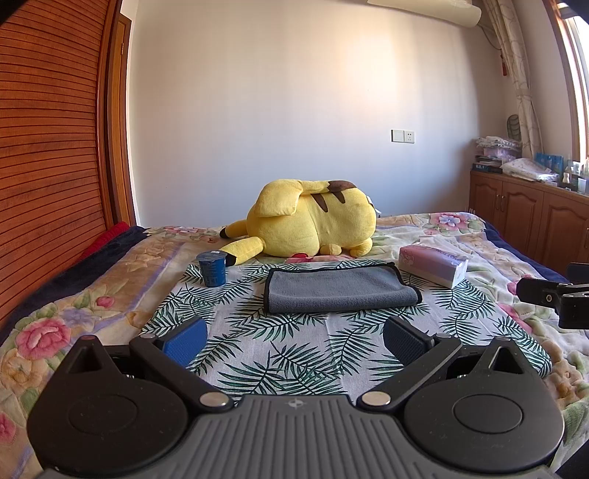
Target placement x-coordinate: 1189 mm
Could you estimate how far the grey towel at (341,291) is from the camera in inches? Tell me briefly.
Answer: Looks like 19.8 inches.
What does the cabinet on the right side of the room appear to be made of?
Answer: Brown wood
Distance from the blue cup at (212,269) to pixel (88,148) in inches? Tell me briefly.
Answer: Looks like 23.9 inches.
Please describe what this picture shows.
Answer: The picture shows a black gripper facing a bed with floral and leaf-patterned covers, on which rest a large yellow plush toy, a grey mat, a blue cylindrical container and a pink package.
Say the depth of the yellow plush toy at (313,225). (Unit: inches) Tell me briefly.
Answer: 29.1 inches from the camera.
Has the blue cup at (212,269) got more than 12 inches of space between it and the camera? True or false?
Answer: true
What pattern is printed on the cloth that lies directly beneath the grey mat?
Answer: Dark green palm leaves
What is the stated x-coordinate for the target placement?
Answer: The target placement x-coordinate is 1189 mm.
